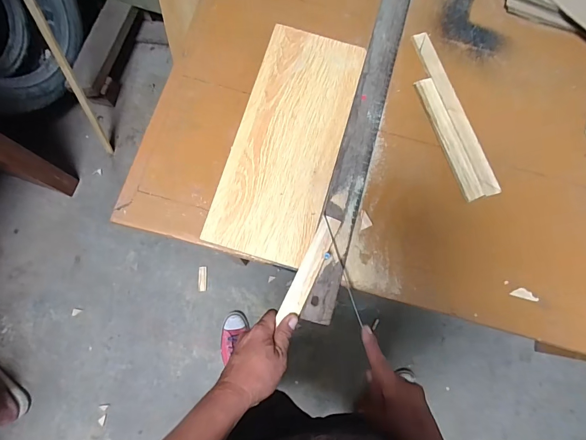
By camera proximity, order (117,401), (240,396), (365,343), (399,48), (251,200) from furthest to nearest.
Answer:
(117,401) > (399,48) > (251,200) > (365,343) > (240,396)

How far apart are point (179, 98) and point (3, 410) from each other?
1.211m

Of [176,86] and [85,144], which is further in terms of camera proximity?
[85,144]

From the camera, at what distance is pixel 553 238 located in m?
0.555

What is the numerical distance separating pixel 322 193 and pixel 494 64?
1.209 ft

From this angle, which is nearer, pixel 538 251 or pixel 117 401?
pixel 538 251

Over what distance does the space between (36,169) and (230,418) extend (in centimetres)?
116.6

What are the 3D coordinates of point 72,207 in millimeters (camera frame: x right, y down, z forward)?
(-808, -46, 1309)

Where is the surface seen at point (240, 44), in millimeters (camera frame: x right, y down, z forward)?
(-89, -292, 597)

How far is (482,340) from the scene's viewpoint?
1.258m

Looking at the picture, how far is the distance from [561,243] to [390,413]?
0.383 m

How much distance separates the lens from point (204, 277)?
4.244 feet

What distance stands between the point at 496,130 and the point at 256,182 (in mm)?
396

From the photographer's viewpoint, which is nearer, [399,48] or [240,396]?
[240,396]

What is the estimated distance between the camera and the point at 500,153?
57.6 cm

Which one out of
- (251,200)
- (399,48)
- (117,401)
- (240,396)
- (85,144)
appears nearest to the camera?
(240,396)

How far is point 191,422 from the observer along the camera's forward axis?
36.1 cm

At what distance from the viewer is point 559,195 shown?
55.9cm

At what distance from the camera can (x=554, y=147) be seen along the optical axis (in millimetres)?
569

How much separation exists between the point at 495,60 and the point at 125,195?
0.633 m

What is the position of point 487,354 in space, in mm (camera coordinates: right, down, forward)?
(684, 470, 1255)

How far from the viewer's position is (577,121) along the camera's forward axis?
1.885ft

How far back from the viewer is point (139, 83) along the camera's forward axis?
1.464 m
